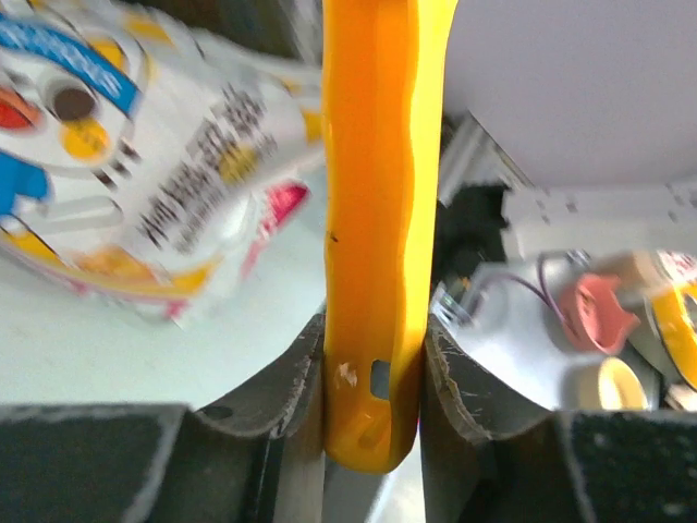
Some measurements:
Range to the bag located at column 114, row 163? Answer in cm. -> 28
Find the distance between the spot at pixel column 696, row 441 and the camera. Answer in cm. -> 3
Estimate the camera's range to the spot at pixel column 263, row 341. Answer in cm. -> 46
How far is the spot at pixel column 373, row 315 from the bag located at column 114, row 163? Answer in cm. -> 23
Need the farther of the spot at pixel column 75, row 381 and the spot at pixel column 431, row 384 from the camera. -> spot at pixel column 75, row 381
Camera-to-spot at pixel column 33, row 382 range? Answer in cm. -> 36
